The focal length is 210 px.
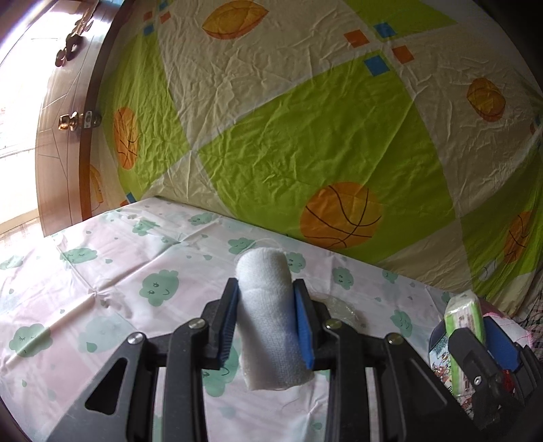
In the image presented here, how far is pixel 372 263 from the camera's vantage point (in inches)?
15.72

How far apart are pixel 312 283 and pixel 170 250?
0.224 meters

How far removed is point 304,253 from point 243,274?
291 mm

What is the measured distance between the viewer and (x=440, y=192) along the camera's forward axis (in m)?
0.280

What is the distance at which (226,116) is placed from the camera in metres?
0.339

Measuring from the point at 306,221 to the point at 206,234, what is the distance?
0.614 ft

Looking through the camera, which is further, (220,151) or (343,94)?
(220,151)

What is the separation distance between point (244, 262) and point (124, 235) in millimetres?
293

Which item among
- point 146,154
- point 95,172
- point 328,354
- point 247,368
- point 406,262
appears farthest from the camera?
point 95,172

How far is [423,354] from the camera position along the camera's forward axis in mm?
185

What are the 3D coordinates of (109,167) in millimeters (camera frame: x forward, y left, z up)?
(503, 502, 207)

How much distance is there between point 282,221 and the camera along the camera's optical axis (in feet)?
1.321

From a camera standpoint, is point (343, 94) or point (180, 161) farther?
point (180, 161)

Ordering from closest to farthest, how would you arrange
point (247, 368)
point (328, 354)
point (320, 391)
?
1. point (328, 354)
2. point (247, 368)
3. point (320, 391)

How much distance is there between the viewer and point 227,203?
0.420 metres

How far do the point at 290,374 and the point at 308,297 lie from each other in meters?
0.040

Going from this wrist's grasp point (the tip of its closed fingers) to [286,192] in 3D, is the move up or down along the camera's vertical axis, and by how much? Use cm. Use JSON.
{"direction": "up", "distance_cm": 10.6}

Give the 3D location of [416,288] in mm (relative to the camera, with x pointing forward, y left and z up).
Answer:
(342, -318, -118)

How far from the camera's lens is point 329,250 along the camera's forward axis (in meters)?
0.407

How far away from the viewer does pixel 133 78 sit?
343 millimetres

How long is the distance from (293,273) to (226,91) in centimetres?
35.0

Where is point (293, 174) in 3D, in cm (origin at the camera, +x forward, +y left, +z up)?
(35.1, -4.9, 10.2)

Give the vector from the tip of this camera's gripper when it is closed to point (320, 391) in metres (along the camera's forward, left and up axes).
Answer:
(0.014, -0.050, -0.111)

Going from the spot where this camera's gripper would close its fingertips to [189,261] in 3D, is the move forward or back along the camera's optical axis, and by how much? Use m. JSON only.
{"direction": "forward", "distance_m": 0.153}

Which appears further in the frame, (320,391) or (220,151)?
(220,151)

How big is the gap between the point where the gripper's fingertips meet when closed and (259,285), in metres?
0.027

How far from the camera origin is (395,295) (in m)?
0.314
